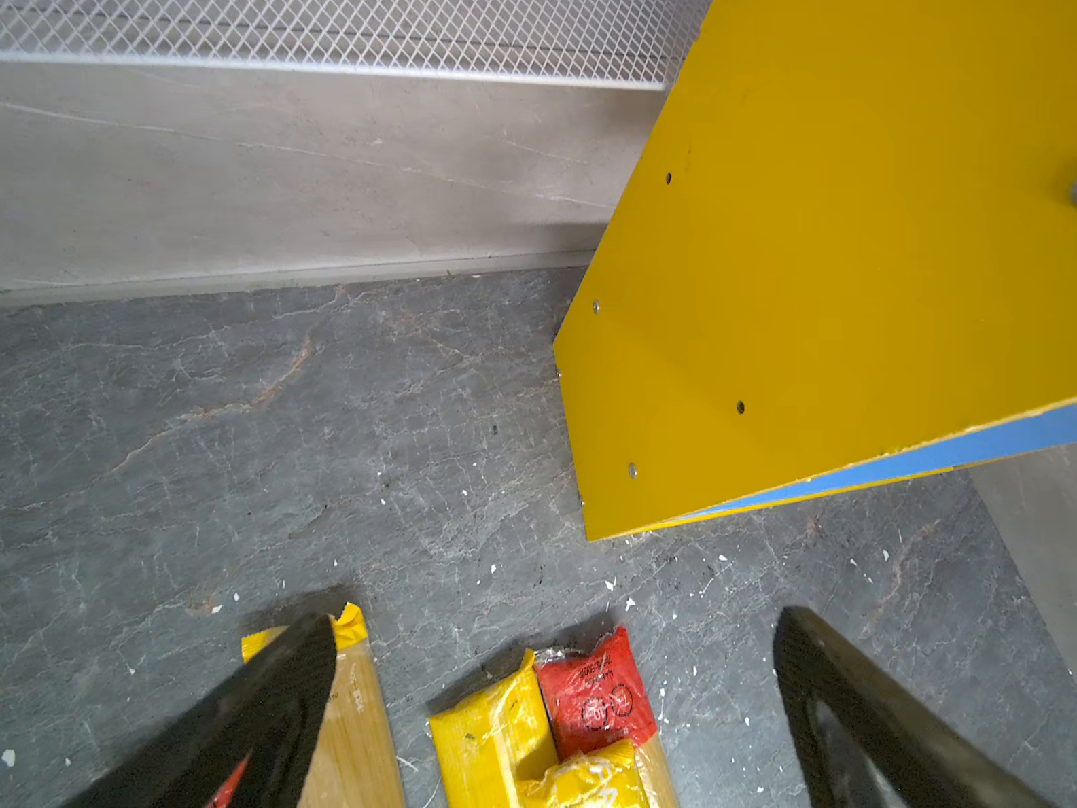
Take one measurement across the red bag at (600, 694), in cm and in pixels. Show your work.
Actual size ≈ 8.0 cm
Endpoints: (547, 711), (641, 682)
Apparent size = √((641 - 547)² + (711 - 682)²) = 98 px
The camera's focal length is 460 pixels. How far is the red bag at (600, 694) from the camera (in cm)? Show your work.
Distance from the camera = focal length · actual size / apparent size = 460 · 8.0 / 98 = 37.6 cm
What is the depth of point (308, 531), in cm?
39.0
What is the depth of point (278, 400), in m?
0.422
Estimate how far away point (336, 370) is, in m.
0.444
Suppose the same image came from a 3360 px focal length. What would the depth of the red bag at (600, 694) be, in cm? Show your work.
Distance from the camera = focal length · actual size / apparent size = 3360 · 8.0 / 98 = 274.3 cm
